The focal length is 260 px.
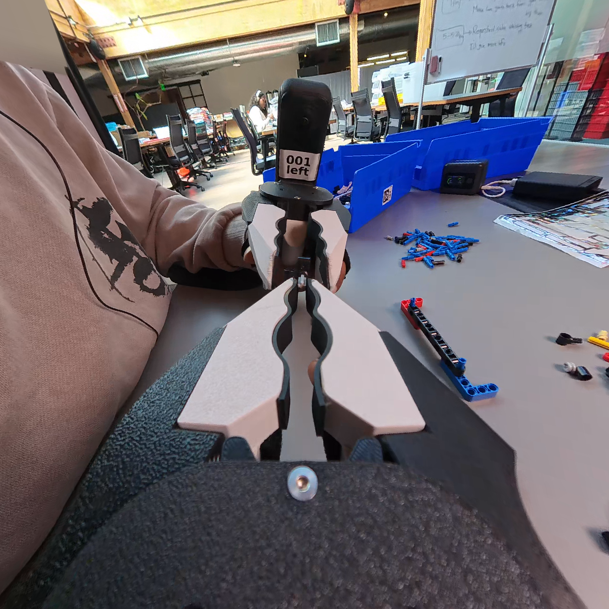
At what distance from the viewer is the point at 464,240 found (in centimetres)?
37.5

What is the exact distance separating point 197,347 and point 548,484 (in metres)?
0.203

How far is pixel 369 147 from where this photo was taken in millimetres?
620

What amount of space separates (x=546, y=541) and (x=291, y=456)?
139mm

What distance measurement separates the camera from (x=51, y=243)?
218 mm

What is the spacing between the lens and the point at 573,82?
3658 millimetres

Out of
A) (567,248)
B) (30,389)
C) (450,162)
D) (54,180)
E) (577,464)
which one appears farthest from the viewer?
(450,162)

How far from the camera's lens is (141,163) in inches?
126.40

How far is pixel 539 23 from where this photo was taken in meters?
2.049

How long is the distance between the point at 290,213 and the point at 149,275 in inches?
7.70

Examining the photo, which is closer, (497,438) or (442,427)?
(442,427)

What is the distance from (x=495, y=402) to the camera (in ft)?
0.605

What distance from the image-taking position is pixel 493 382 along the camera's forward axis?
0.197 metres

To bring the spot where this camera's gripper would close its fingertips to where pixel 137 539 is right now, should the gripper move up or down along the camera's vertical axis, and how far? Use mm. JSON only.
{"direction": "down", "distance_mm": 54}

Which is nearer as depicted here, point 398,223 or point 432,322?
point 432,322

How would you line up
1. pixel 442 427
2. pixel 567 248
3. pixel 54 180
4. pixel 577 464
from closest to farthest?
pixel 442 427
pixel 577 464
pixel 54 180
pixel 567 248

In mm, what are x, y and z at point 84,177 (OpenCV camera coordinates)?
(-234, -135, 271)

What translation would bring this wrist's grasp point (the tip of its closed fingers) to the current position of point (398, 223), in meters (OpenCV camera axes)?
(0.172, -0.134, 0.314)

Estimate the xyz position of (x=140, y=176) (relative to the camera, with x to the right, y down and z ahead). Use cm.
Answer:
(-23.2, -18.2, 36.3)

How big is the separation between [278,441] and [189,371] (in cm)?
13.3

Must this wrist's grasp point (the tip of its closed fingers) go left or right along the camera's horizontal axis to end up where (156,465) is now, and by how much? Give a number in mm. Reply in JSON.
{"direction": "left", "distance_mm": 32}

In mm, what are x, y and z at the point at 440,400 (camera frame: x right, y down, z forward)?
(37, 26, 70)

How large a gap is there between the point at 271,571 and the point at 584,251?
44.9 centimetres

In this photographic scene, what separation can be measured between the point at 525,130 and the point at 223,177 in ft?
16.700

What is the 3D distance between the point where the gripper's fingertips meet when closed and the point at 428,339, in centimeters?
14.1

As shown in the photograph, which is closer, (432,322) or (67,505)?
(67,505)

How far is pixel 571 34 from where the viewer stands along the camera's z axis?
3.474 meters
